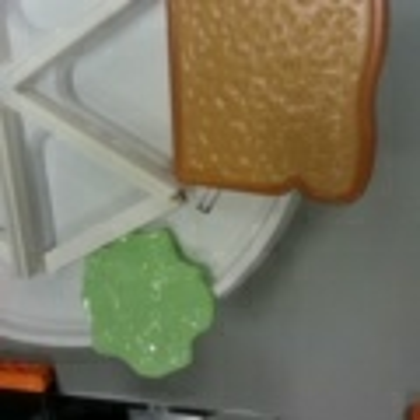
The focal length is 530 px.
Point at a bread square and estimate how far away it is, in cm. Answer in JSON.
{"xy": [274, 92], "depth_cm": 19.9}
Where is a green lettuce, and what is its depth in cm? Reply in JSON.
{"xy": [148, 302], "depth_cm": 25.9}
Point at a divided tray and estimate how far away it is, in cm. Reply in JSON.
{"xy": [54, 316], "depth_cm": 28.4}
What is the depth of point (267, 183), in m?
0.213
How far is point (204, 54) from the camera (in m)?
0.205
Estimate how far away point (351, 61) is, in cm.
18.6
